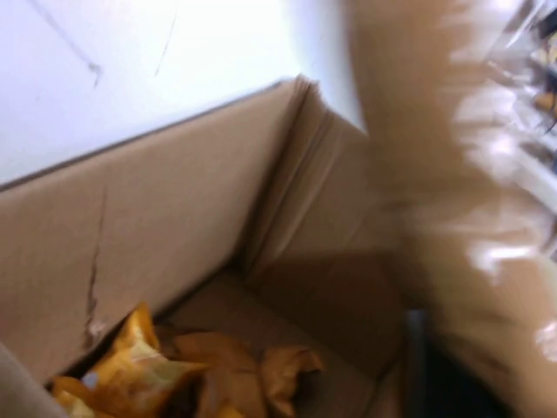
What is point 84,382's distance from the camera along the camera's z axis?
1.033ft

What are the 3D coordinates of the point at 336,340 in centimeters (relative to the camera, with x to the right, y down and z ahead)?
(5.4, 10.9, 46.4)

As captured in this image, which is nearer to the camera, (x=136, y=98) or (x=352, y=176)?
(x=136, y=98)

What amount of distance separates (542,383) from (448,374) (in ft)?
0.101

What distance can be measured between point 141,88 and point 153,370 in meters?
0.171

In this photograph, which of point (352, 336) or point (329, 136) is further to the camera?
point (352, 336)

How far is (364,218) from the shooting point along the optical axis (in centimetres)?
40.1

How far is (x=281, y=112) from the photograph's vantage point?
369 millimetres

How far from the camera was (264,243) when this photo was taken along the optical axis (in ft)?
1.505

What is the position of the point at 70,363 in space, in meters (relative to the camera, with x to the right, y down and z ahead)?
(-0.123, 0.088, 0.317)

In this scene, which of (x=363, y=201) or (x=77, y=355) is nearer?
(x=77, y=355)

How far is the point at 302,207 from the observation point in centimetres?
42.1

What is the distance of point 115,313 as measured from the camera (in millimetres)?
330

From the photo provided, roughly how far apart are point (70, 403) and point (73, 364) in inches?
1.13

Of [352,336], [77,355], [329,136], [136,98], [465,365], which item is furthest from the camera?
[352,336]

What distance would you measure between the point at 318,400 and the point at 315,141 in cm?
20.5

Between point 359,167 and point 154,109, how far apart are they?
16.2 centimetres

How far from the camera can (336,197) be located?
403 mm

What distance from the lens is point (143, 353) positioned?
329 millimetres

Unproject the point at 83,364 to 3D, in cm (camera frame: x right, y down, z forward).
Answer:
(-12.0, 9.3, 33.3)

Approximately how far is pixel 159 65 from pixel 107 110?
37 mm

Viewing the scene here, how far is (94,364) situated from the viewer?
0.345 metres

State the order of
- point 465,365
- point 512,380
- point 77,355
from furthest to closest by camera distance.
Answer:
point 77,355, point 512,380, point 465,365
